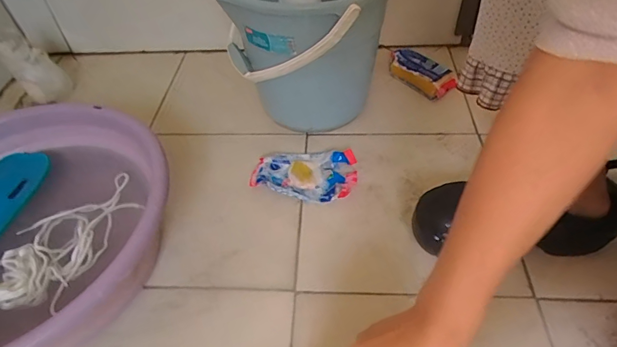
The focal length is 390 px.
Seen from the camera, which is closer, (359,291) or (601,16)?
(601,16)

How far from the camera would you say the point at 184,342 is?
48.1cm

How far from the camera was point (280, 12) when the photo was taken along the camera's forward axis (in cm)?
50.4

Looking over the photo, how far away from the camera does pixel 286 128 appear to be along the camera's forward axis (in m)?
0.717

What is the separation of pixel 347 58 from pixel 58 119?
0.443m

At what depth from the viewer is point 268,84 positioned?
62.1cm

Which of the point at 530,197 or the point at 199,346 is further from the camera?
the point at 199,346

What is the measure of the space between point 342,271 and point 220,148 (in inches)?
13.29

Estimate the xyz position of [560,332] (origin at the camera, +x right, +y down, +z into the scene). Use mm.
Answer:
(296, 187, 460)

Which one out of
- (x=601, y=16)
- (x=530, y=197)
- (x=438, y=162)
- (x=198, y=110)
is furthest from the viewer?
(x=198, y=110)

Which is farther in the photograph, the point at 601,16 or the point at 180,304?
the point at 180,304

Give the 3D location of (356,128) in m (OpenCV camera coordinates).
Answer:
(0.088, -0.082, 0.709)

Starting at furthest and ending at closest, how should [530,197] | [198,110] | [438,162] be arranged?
[198,110] → [438,162] → [530,197]

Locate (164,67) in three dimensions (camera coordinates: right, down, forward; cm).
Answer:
(-35.1, -25.7, 95.5)

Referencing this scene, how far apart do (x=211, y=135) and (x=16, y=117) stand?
0.293 meters

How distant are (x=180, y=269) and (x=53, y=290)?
5.77 inches

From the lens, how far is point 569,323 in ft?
1.530

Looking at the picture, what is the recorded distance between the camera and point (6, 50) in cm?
75.4

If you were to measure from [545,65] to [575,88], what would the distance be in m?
0.024

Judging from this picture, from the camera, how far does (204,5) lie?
0.808 metres

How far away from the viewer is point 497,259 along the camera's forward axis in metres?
0.287

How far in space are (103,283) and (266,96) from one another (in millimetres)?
384

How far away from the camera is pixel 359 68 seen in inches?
25.43
